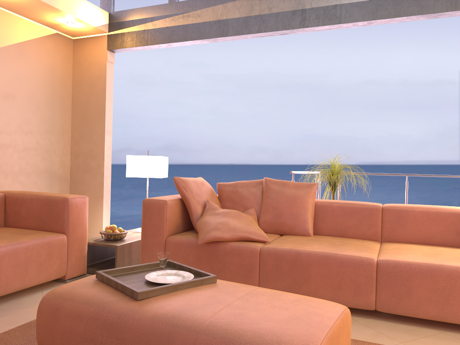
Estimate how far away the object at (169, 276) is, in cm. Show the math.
Edge pixels: (144, 276), (194, 276)
Real size ≈ 24.3 cm
Size in pixels = 194 - 144 = 50 px
Focal length ≈ 400 px
Distance from the camera = focal length × real size / size in pixels = 400 × 24.3 / 50 = 194.4 cm
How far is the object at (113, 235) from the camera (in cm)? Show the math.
Edge pixels: (99, 233), (127, 232)
Real size ≈ 24.1 cm
Size in pixels = √((127 - 99)² + (233 - 232)²) = 28 px
Distance from the camera = focal length × real size / size in pixels = 400 × 24.1 / 28 = 344.3 cm
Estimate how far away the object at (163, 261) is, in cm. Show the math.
Edge pixels: (163, 251), (163, 269)
Real size ≈ 9.6 cm
Size in pixels = 269 - 251 = 18 px
Distance from the camera = focal length × real size / size in pixels = 400 × 9.6 / 18 = 213.3 cm
